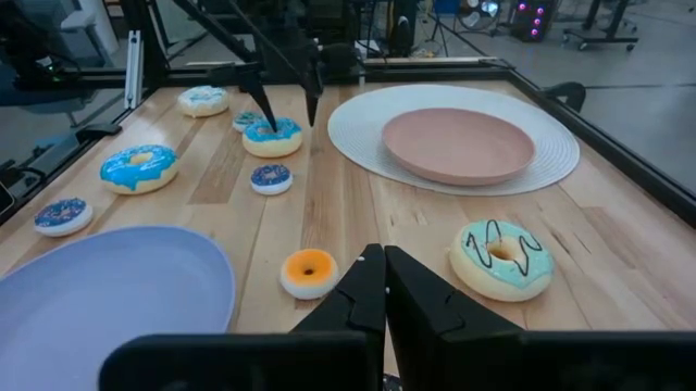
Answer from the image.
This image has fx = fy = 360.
If the orange donut at [310, 267] and the blue-iced donut at [266, 142] were lined up directly in front of the lens without changing how far each is from it, which would be at least partly hidden, the blue-iced donut at [266, 142] or the orange donut at [310, 267]?
(1) the blue-iced donut
(2) the orange donut
1
To measure how far the orange donut at [310, 267] is from the gripper, holding the tape's zero end at the orange donut at [310, 267], which way would the tape run as seen from the camera, left or right?
(1) left
(2) right
2
Moving straight at a fixed speed, which of the blue-iced donut at [266, 142] or the orange donut at [310, 267] would take the camera more seconds to touch?
(1) the blue-iced donut
(2) the orange donut
1
